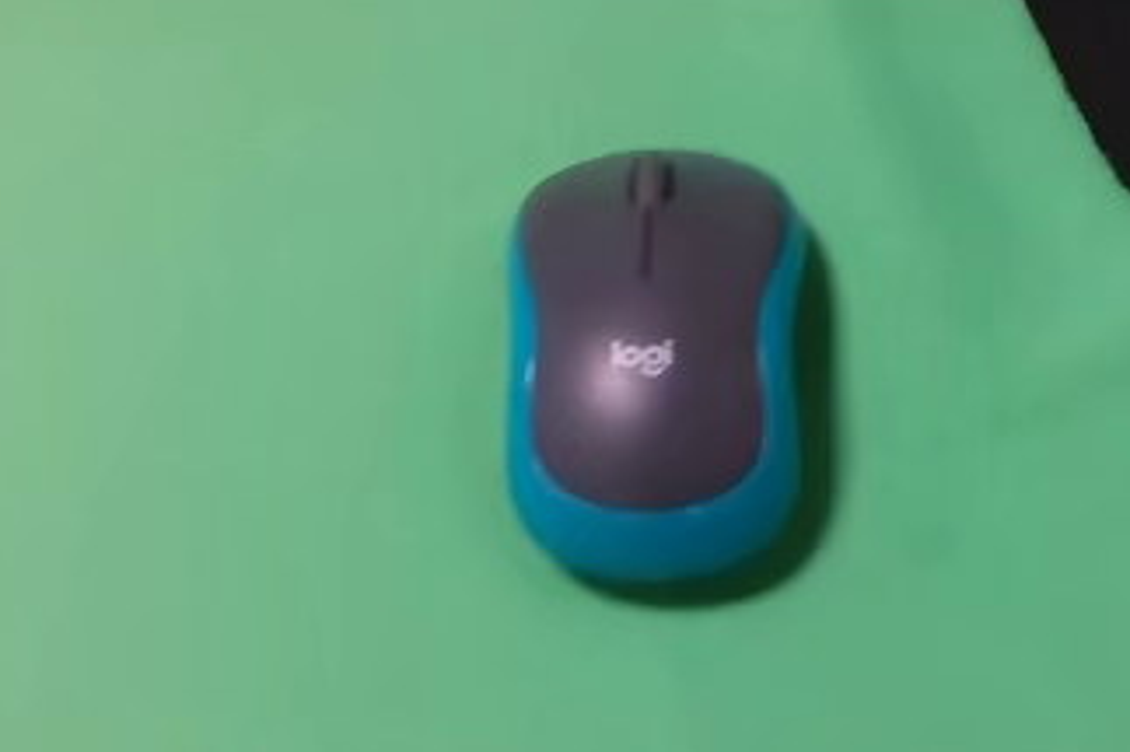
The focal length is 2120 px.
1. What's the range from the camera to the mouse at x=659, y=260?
39.9 centimetres.
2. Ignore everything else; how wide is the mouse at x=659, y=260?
5.2 centimetres.
